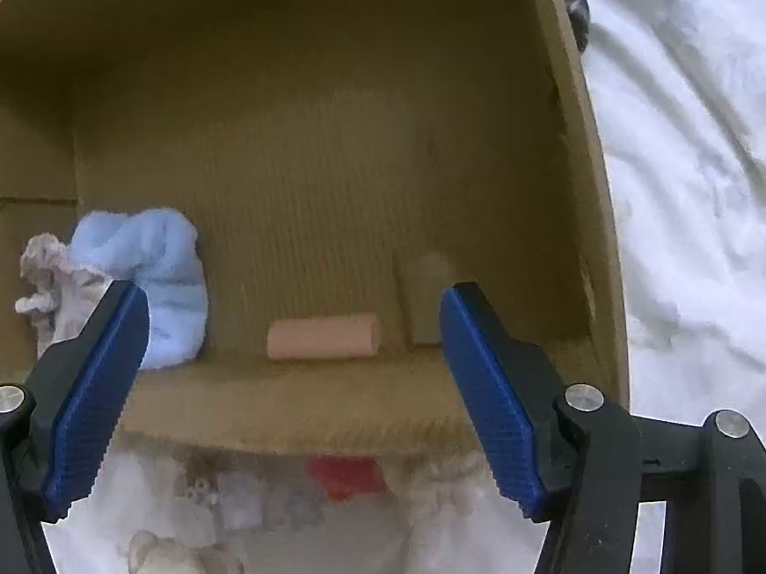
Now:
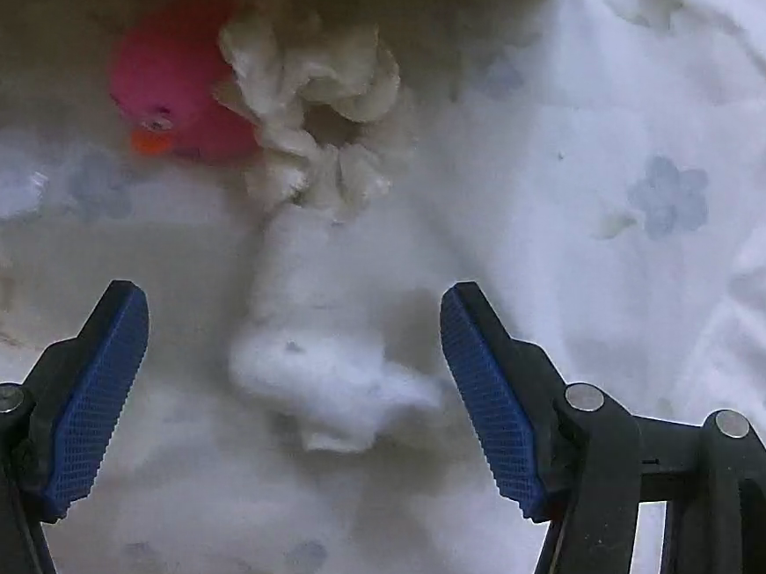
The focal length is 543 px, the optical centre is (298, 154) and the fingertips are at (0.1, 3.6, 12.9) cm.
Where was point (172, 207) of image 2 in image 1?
[352, 524]
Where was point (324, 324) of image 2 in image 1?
out of view
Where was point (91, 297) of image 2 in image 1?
out of view
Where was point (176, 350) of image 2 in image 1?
out of view
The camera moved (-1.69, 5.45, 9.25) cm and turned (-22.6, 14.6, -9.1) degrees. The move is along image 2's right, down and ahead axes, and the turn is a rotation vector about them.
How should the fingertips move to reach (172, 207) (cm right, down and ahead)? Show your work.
In image 1: (352, 524)
Lens distortion: too large to triangulate
Depth by eye ≈ 14.7 cm
Right of the camera = (x − centre x) × depth / focal length = (172 − 298) × 14.7 / 543 = -3.4 cm
Down from the camera = (y − centre y) × depth / focal length = (207 − 154) × 14.7 / 543 = 1.4 cm
From the fingertips = (right, down, depth) − fingertips = (-3.4, 1.4, 14.7) − (0.1, 3.6, 12.9) = (-3.5, -2.2, 1.8) cm
Between the fingers? no
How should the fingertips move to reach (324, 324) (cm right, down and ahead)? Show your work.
In image 1: out of view, so can't triangulate
Depth by eye ≈ 11.6 cm
Right of the camera ≈ 0.6 cm
Down from the camera ≈ 3.8 cm
From the fingertips = (right, down, depth) − fingertips = (0.6, 3.8, 11.6) − (0.1, 3.6, 12.9) = (0.5, 0.2, -1.3) cm
Between the fingers? yes
